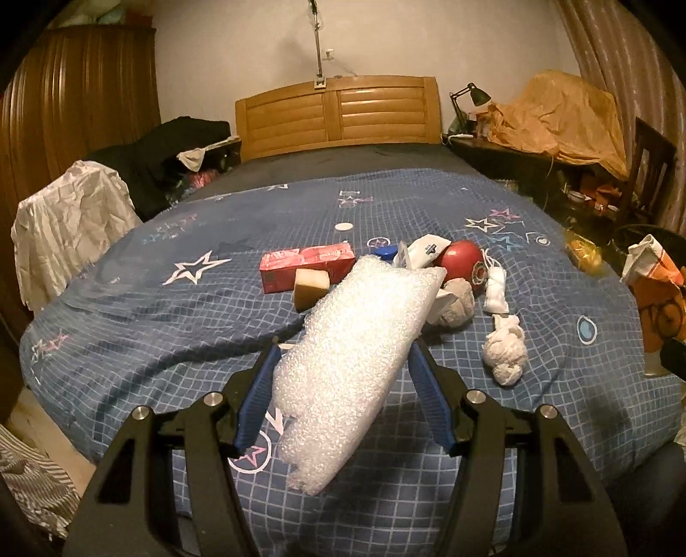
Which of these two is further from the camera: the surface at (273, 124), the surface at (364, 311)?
surface at (273, 124)
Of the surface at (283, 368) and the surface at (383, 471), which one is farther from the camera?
surface at (383, 471)
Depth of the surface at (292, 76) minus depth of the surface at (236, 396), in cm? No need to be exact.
135
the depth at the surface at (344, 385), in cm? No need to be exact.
9
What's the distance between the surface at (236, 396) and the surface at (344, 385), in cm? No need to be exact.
4
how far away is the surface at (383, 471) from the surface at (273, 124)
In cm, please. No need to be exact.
202
